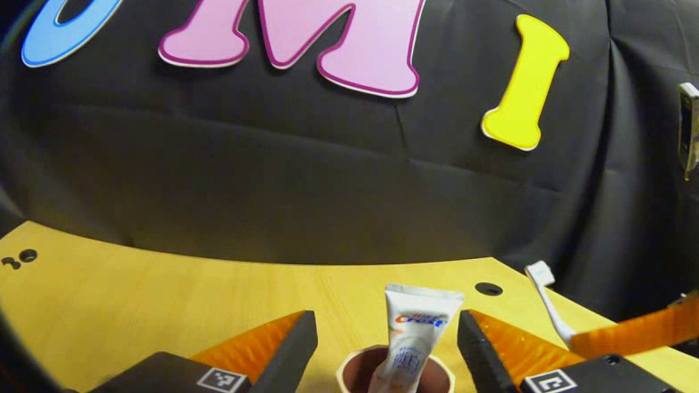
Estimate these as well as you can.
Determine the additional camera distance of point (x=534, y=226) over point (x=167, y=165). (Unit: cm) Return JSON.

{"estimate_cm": 22.5}

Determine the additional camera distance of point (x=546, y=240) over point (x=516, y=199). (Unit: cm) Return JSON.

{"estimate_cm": 8.1}

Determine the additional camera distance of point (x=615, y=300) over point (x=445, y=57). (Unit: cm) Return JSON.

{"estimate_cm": 12.0}

